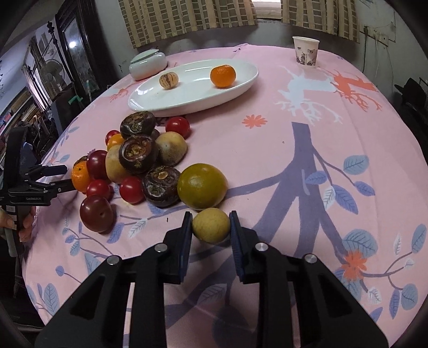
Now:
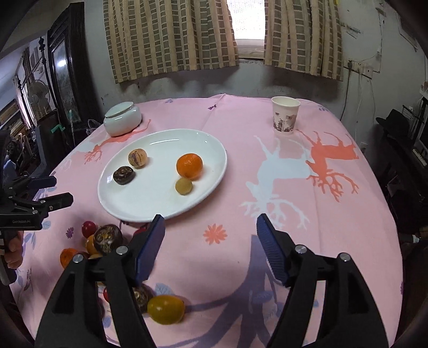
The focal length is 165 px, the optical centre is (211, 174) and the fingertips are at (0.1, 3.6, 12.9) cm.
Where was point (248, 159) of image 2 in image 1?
[277, 78]
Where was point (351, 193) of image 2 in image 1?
[376, 109]
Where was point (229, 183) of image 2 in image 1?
[261, 90]
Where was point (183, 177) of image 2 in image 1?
[216, 85]
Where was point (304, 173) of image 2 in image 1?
[330, 89]
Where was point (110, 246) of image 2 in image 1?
[141, 125]
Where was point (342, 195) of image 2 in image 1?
[368, 109]
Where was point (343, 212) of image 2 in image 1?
[372, 119]
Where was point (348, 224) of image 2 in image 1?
[379, 129]
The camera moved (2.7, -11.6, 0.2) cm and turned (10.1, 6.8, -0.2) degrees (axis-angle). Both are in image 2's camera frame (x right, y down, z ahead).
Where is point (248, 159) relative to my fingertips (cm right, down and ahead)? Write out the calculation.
In image 1: (277, 78)
Lens distortion: too large to triangulate
Estimated depth ≈ 32.0 cm
Right of the camera ≈ 7.3 cm
Down from the camera ≈ -3.0 cm
From the fingertips = (right, down, depth) - fingertips = (7.3, -3.0, 32.0) - (0.1, 3.6, 12.9) = (7.2, -6.6, 19.1) cm
Between the fingers? no
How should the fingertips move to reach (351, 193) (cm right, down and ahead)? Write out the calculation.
In image 1: (376, 109)
Lens distortion: too large to triangulate
Estimated depth ≈ 21.3 cm
Right of the camera ≈ 24.8 cm
Down from the camera ≈ 3.2 cm
From the fingertips = (right, down, depth) - fingertips = (24.8, 3.2, 21.3) - (0.1, 3.6, 12.9) = (24.7, -0.4, 8.4) cm
Between the fingers? no
